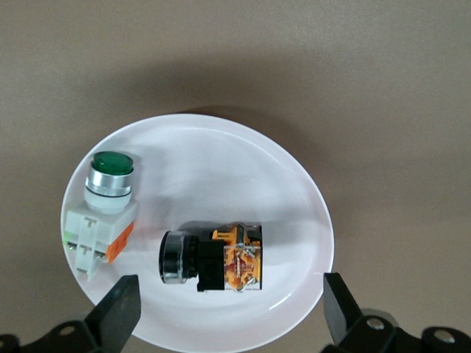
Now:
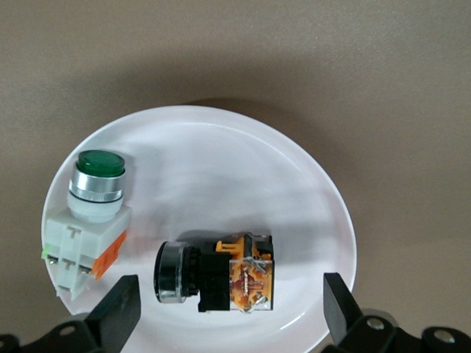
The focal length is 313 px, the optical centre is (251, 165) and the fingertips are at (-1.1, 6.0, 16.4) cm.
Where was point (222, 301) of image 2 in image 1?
[218, 281]
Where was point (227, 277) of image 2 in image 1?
[222, 261]
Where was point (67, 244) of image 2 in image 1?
[84, 232]
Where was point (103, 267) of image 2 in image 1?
[114, 253]
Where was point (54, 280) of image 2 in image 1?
[72, 263]
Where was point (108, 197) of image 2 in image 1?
[119, 192]
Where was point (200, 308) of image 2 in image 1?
[199, 288]
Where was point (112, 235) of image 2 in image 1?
[122, 225]
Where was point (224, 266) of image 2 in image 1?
[219, 251]
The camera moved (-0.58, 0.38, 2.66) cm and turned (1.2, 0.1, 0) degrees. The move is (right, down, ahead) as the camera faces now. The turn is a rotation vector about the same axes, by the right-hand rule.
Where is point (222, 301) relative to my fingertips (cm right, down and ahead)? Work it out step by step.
Match in image 1: (218, 281)
Lens distortion: small
Corrected for the turn = (218, 281) rotated by (-1.2, -0.1, 0) degrees = (217, 289)
Parallax in y = 289 - 301 = -12 px
Pixels from centre = 289 - 165 = 124 px
Depth = (focal length · move down - pixels from centre · move ahead) / parallax = (313 · 0.38 - 124 · 2.66) / (-12) = (118.94 - 329.84) / (-12) = -210.9 / (-12) = 17.6 cm
Right of the camera = (x - centre x) · depth / focal length = (222 - 251) · 17.6 / 313 = -1.6 cm
Down from the camera = (y - centre y) · depth / focal length = (301 - 165) · 17.6 / 313 = 7.6 cm
Offset = (right, down, depth) - fingertips = (-1.6, 7.6, 17.6) - (-1.1, 6.0, 16.4) = (-0.5, 1.6, 1.2) cm
Between the fingers? no
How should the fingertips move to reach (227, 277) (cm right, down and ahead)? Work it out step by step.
Match in image 1: (222, 261)
Lens distortion: small
Corrected for the turn = (222, 261) rotated by (-1.2, -0.1, 0) degrees = (221, 268)
Parallax in y = 268 - 277 = -9 px, too small to triangulate
Estimated depth ≈ 17.4 cm
Right of the camera = (x - centre x) · depth / focal length = (227 - 251) · 17.4 / 313 = -1.3 cm
Down from the camera = (y - centre y) · depth / focal length = (277 - 165) · 17.4 / 313 = 6.2 cm
Offset = (right, down, depth) - fingertips = (-1.3, 6.2, 17.4) - (-1.1, 6.0, 16.4) = (-0.2, 0.2, 1.0) cm
Between the fingers? maybe
